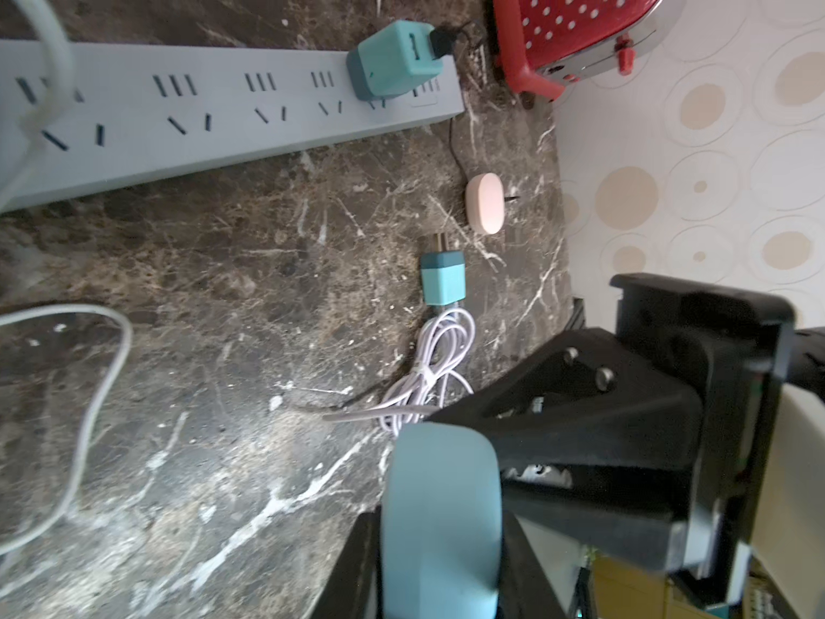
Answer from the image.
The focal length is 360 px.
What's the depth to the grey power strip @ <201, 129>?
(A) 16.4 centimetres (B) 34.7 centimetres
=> (A)
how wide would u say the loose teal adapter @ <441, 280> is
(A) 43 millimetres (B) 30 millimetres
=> (A)
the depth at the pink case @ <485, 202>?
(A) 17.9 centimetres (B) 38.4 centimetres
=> (B)
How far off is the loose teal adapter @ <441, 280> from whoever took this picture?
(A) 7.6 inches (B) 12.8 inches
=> (B)
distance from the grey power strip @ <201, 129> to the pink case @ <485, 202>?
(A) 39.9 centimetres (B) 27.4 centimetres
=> (B)
